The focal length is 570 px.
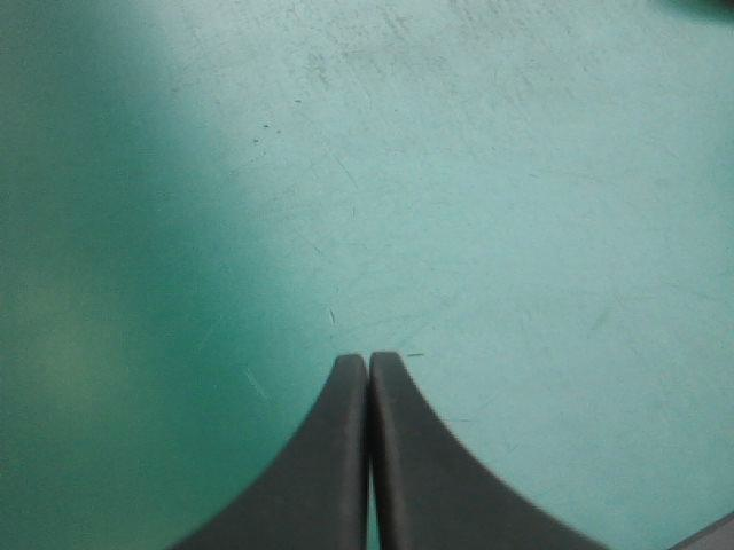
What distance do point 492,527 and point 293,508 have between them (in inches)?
0.89

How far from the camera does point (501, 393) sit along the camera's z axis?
0.296 metres

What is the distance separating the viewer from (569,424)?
0.286 metres

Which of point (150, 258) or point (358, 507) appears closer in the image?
point (358, 507)

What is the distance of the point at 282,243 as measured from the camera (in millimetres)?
349

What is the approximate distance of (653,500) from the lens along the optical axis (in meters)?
0.267

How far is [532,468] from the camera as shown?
27.8 cm

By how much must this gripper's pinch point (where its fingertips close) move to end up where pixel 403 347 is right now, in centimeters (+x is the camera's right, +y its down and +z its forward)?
(2.1, 2.4, 19.1)

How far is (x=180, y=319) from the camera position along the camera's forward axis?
330 mm

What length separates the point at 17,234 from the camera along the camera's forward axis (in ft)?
1.206

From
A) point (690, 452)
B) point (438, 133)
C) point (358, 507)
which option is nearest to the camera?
point (358, 507)

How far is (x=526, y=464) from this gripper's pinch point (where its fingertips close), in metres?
0.192

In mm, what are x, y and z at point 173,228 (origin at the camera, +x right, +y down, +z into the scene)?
(-120, -12, 360)

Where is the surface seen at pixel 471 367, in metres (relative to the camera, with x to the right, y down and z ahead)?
(0.058, 0.064, 0.303)

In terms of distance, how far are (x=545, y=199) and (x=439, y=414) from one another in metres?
0.147

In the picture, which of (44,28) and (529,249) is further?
(44,28)

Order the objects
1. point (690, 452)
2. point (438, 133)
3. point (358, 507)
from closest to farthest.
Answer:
point (358, 507) < point (690, 452) < point (438, 133)

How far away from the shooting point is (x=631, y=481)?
272 millimetres

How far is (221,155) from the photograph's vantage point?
15.20 inches

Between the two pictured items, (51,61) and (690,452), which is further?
(51,61)

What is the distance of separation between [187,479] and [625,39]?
0.400 m

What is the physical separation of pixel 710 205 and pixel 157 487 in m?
0.344

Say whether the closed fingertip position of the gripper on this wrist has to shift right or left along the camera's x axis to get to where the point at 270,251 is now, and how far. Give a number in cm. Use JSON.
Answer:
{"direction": "left", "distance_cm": 5.8}

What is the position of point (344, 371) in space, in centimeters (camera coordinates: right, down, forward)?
(-0.3, 2.4, 10.7)

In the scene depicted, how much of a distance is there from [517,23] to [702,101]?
137 mm

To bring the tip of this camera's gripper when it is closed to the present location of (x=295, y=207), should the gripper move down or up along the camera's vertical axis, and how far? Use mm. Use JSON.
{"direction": "up", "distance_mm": 56}

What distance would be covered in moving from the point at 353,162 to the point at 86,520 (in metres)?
0.249
